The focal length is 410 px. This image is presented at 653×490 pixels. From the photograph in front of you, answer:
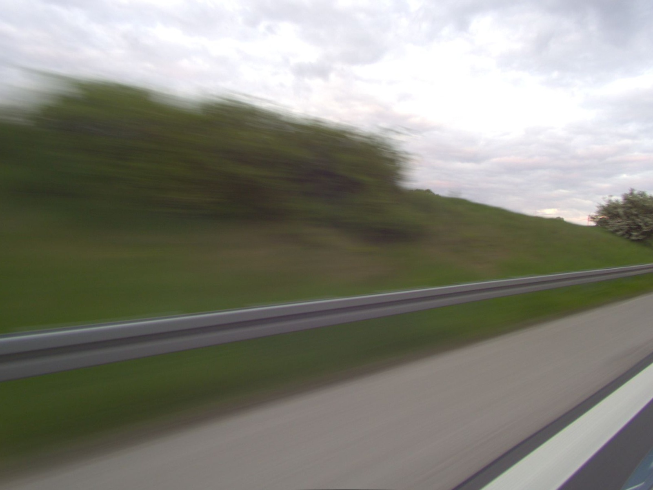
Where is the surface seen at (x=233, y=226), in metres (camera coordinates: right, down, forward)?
(-2.29, -0.43, 10.09)

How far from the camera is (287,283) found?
28.0ft

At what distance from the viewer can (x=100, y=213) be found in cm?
862

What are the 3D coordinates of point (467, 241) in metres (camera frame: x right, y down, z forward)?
(5.56, -0.11, 15.69)

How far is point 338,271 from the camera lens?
9987 millimetres

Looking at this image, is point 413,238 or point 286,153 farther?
point 413,238

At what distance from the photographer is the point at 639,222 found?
32104mm

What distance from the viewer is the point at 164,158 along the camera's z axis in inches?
377

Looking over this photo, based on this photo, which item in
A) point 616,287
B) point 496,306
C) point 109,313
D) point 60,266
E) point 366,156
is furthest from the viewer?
point 366,156

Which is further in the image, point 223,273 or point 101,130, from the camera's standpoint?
point 101,130

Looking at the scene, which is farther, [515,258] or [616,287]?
[515,258]

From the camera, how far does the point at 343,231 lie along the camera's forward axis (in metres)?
12.3

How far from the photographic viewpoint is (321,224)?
12.6m

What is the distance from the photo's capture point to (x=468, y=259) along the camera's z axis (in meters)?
13.5

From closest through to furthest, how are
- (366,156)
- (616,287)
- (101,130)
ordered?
(101,130)
(616,287)
(366,156)

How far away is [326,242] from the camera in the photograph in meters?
11.1

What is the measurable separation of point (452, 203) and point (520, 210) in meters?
7.64

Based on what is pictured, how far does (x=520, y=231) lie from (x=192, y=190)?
16.7m

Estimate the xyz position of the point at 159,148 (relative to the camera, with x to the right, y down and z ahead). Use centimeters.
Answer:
(-380, -213, 944)

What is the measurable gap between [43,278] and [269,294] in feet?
11.7

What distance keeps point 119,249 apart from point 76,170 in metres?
1.96

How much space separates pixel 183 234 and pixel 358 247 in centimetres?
490

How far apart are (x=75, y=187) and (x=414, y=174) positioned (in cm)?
1154
